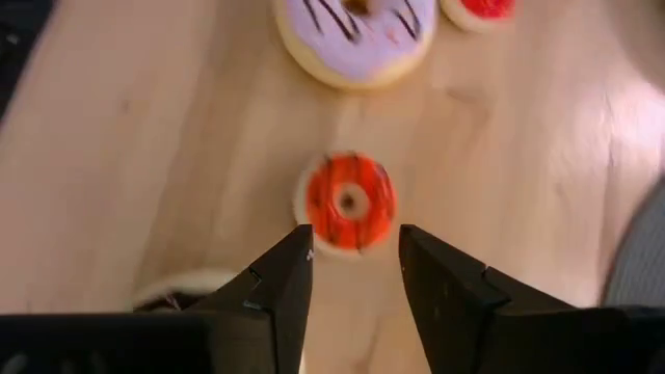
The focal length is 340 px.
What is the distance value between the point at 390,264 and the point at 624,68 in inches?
8.31

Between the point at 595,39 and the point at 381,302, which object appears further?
the point at 595,39

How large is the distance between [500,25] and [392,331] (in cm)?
18.1

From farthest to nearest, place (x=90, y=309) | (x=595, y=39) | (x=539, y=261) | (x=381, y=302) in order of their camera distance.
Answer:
(x=595, y=39), (x=539, y=261), (x=381, y=302), (x=90, y=309)

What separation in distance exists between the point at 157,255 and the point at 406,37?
150 millimetres

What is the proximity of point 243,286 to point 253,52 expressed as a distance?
0.134 meters

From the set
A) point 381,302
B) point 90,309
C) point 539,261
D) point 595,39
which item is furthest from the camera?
point 595,39

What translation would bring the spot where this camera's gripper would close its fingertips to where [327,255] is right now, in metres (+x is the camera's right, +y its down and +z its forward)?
(-0.011, 0.014, 0.056)

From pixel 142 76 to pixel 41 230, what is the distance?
0.079 metres

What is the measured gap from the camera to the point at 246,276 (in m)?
0.071

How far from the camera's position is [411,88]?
18.5 cm

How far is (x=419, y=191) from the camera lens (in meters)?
0.180

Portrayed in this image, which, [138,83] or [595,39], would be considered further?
[595,39]

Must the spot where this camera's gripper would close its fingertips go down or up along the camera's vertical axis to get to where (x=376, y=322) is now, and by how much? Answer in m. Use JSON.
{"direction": "down", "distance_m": 0.048}

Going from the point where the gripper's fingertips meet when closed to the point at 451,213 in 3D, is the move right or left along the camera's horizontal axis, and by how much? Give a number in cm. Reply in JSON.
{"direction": "right", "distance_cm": 5.5}

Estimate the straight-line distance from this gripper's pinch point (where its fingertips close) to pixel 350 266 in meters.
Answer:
0.062

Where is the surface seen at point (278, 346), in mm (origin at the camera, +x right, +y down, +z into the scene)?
(-9, 29, 62)

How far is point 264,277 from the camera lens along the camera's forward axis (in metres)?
0.071

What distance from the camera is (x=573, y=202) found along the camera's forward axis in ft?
0.664

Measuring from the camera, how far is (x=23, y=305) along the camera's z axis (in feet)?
0.445

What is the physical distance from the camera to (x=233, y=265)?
155 mm

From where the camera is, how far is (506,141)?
196 mm

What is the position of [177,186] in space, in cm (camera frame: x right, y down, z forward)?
(-6.9, 0.0, 15.3)

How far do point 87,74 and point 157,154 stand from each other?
0.152ft

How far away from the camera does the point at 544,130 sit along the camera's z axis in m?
0.203

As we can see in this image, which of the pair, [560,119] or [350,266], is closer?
[350,266]

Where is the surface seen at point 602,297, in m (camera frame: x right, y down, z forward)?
(0.162, 0.066, 0.199)
